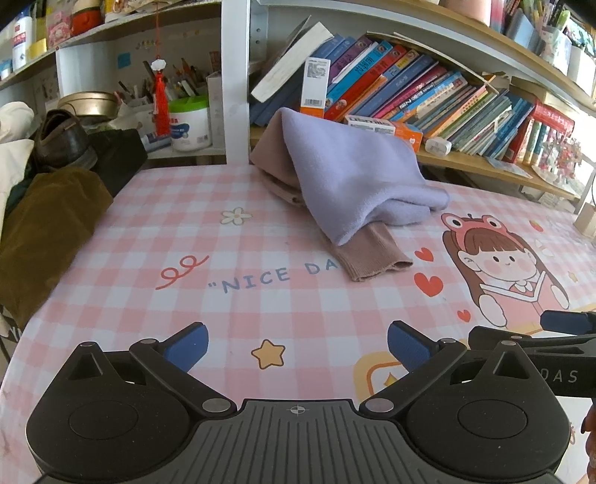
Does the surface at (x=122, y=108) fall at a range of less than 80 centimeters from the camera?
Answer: yes
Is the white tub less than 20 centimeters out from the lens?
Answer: no
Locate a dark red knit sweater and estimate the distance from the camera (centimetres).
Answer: I can't see the dark red knit sweater here.
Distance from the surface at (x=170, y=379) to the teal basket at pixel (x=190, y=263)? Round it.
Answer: I can't answer that: there isn't a teal basket in the photo.
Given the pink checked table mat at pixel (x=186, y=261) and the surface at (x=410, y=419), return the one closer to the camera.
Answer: the surface at (x=410, y=419)
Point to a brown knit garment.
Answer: (x=369, y=257)
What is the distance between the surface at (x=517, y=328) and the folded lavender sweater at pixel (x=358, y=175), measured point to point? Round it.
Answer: 26 centimeters
